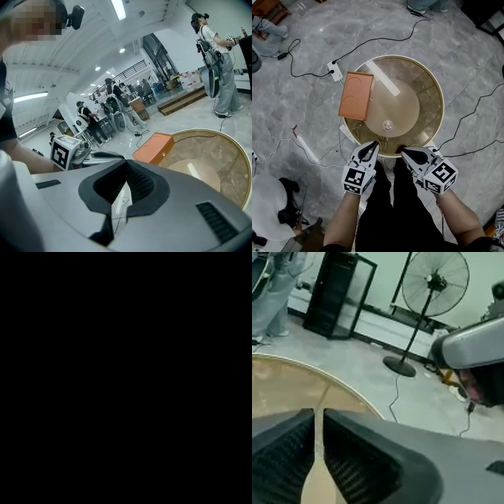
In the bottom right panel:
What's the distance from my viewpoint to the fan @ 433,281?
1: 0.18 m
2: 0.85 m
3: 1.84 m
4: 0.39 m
3

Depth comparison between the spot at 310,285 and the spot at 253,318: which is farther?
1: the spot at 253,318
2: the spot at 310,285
2

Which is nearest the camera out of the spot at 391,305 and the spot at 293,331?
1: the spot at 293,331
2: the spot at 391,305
1

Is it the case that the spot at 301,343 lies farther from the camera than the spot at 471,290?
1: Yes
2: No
2

